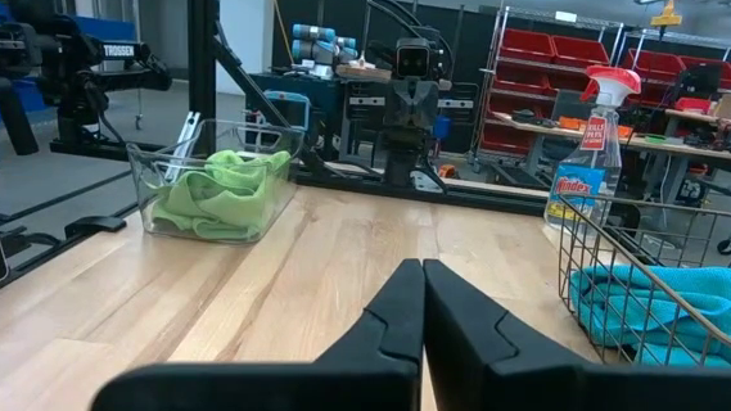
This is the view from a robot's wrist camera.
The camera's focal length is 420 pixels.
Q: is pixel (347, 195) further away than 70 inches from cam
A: no
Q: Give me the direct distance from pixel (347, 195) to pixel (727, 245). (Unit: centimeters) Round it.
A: 353 centimeters
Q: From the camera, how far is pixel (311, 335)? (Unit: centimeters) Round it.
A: 37 centimeters
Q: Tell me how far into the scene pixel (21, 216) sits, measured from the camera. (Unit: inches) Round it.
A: 92 inches
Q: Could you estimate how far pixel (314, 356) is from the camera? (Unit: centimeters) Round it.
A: 35 centimeters
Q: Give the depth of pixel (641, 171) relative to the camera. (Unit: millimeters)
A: 3540 millimeters
